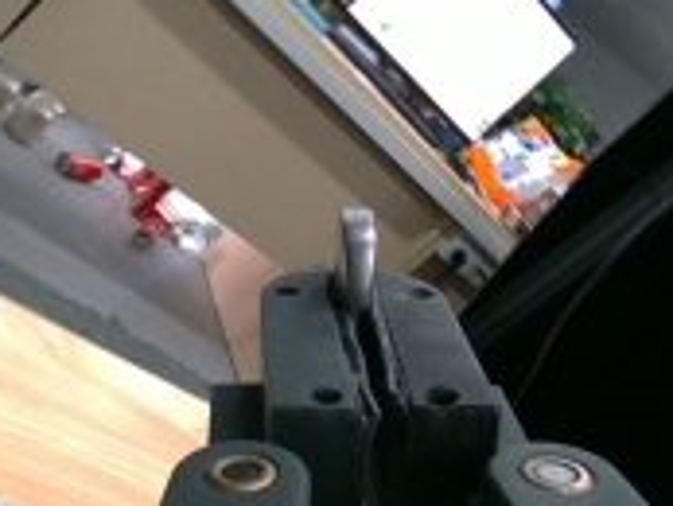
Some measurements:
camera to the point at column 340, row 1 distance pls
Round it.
200 cm
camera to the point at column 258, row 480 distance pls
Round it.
7 cm
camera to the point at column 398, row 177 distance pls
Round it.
187 cm
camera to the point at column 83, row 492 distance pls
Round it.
32 cm
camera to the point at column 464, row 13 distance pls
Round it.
208 cm
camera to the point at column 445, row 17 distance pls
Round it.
207 cm
